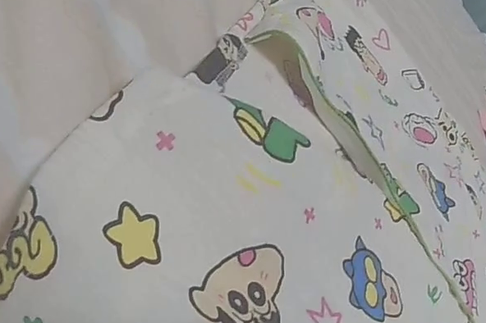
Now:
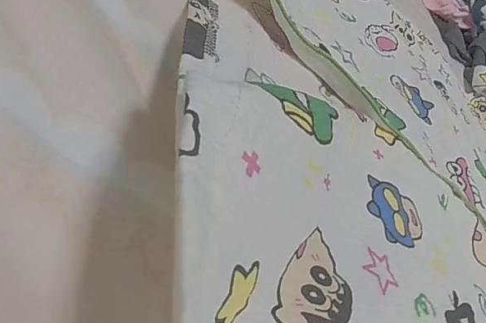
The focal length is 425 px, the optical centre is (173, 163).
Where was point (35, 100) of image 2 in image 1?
[11, 106]
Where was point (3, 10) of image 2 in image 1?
[16, 17]
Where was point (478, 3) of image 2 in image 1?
out of view
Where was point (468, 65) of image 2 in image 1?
out of view
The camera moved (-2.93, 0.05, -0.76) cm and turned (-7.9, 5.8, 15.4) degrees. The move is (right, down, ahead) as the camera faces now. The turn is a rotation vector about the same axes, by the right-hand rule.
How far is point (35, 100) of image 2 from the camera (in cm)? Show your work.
Match in image 1: (11, 106)
Lens distortion: too large to triangulate
Depth ~ 14.1 cm
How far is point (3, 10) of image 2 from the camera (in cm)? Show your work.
Match in image 1: (16, 17)
Lens distortion: too large to triangulate
Depth ~ 15.2 cm
